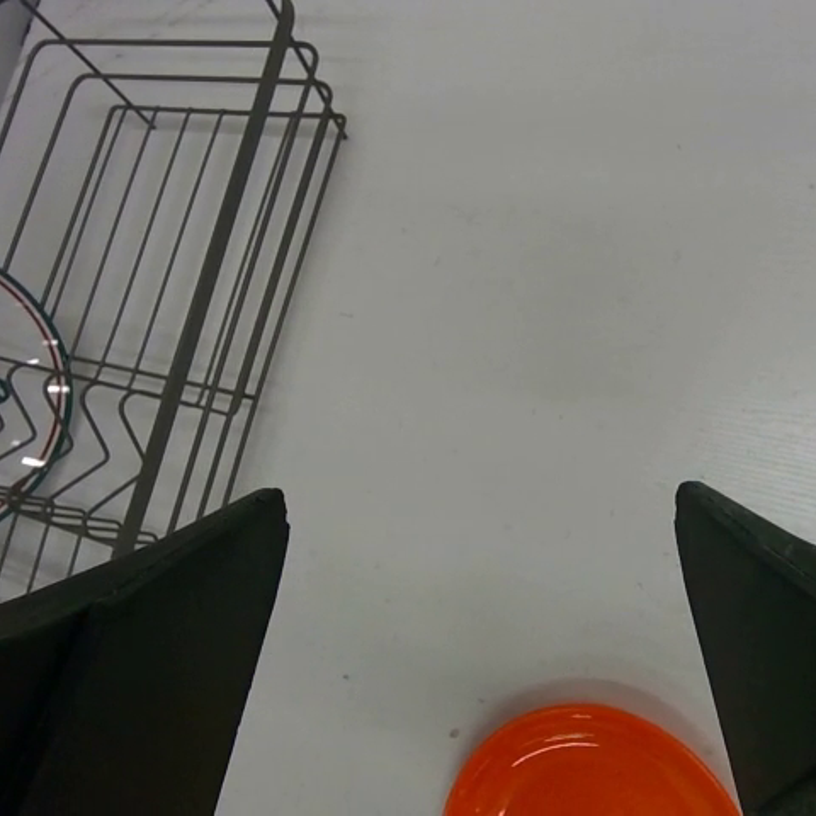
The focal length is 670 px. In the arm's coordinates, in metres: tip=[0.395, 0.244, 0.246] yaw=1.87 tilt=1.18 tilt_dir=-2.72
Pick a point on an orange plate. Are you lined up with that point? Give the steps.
Orange plate: at (561, 760)
Going straight down, the gripper lands at: (615, 560)
Offset right in the image ≈ -0.032 m
Offset up in the image ≈ -0.096 m
Image right, in the arm's axes = (cos(yaw), sin(yaw)) = (cos(1.87), sin(1.87)) = (-0.295, 0.956)
Image up, in the arm's axes = (-sin(yaw), cos(yaw)) = (-0.956, -0.295)
Move = offset right × image right + offset up × image up = -0.032 × (-0.295, 0.956) + (-0.096) × (-0.956, -0.295) = (0.101, -0.002) m
Target = tip + move = (0.395, 0.244) + (0.101, -0.002) = (0.496, 0.242) m
Length of the move = √(0.101² + (-0.002)²) = 0.101 m
Lined up (within 0.02 m)? 0.101 ≥ 0.02, so no
